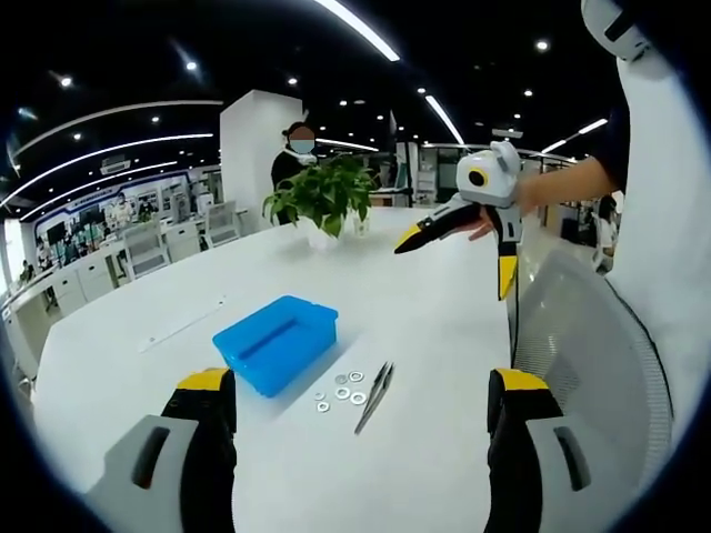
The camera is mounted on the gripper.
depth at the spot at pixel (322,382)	0.3 m
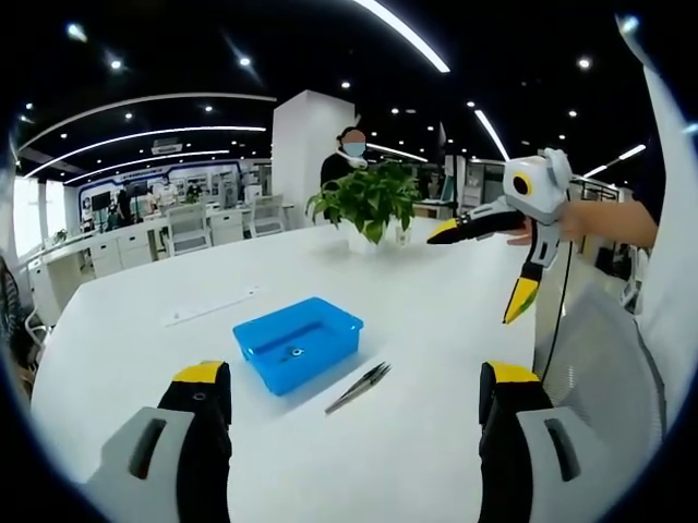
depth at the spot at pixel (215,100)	2.8 m
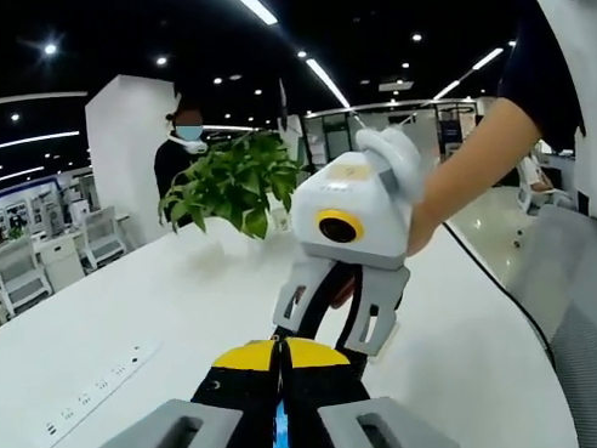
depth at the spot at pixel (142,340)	0.4 m
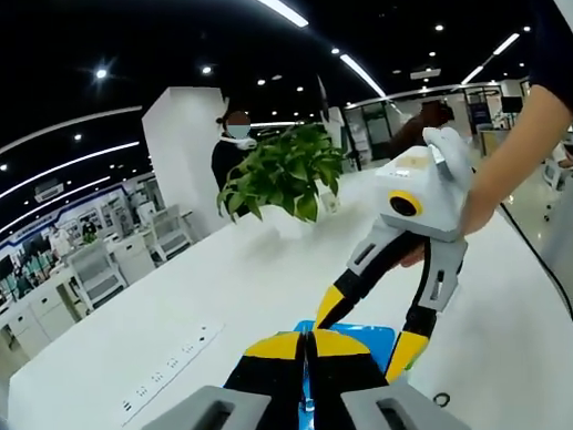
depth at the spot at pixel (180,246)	2.6 m
